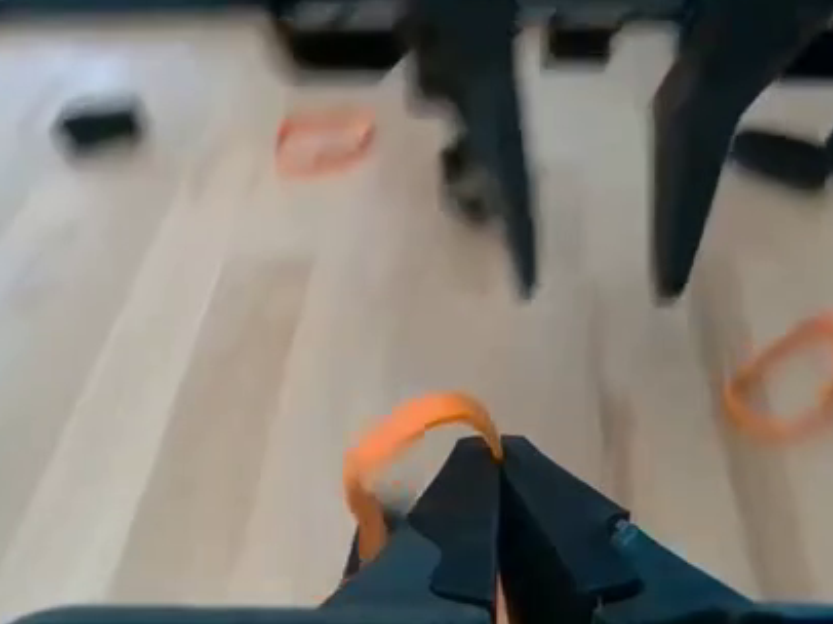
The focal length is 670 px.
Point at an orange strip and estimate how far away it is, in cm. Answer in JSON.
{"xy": [823, 327], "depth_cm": 30.1}
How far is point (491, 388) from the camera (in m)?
0.293
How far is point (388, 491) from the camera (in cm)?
26.5
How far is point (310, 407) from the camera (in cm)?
29.2
